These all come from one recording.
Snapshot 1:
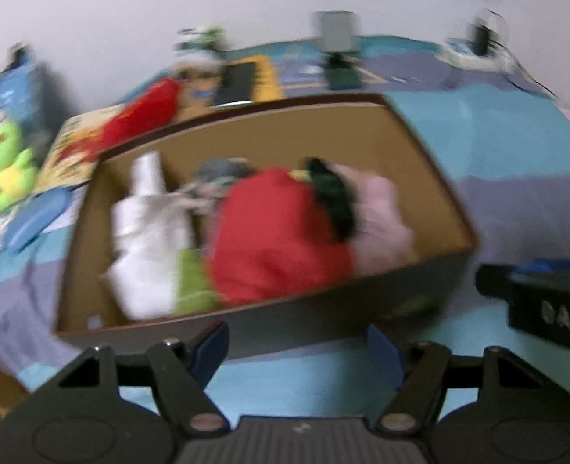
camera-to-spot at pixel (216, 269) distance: 24.2cm
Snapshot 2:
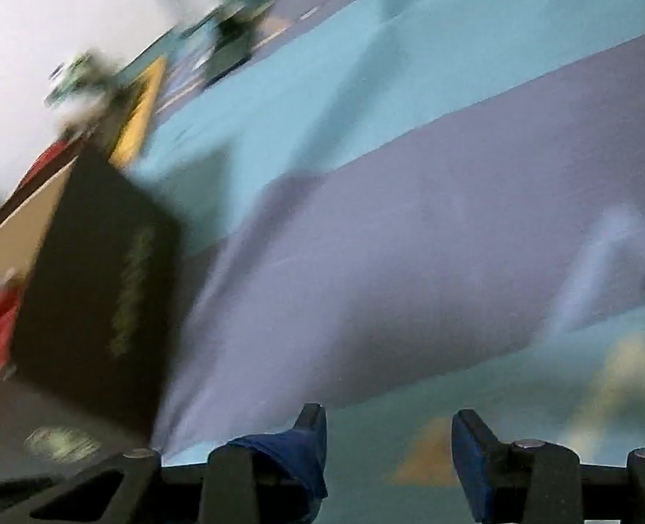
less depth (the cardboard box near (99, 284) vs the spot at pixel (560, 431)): the spot at pixel (560, 431)
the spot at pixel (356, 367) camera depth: 26.0cm
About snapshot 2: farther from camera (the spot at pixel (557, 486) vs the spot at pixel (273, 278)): the spot at pixel (273, 278)
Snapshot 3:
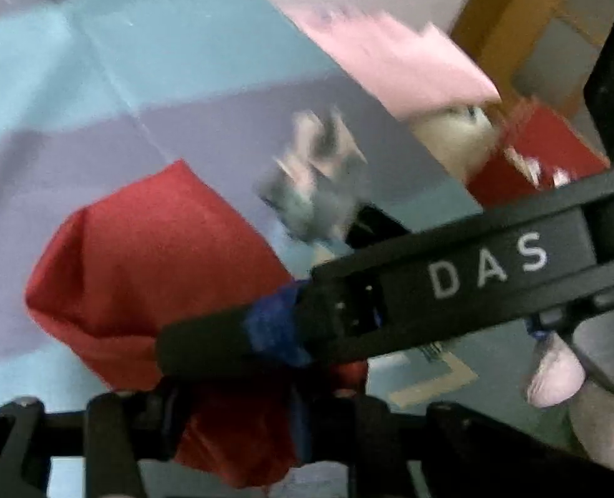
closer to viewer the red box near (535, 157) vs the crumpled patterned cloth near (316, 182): the crumpled patterned cloth
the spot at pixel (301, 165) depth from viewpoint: 31.0cm
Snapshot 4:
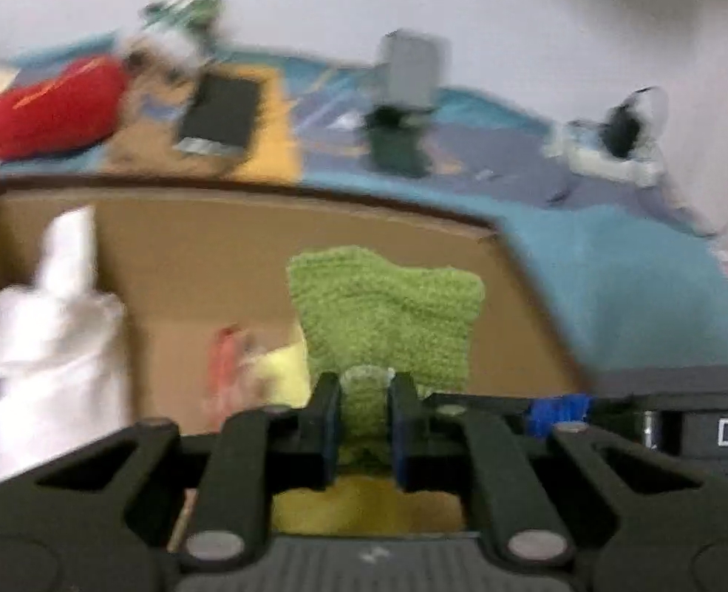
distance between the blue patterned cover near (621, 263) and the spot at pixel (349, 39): 41.8cm
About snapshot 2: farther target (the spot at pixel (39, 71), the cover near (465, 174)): the spot at pixel (39, 71)
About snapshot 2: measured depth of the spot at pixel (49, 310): 28.3cm
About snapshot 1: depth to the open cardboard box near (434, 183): 25.4cm
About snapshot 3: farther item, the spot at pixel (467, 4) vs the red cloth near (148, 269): the spot at pixel (467, 4)
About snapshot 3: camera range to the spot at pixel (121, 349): 13.9cm
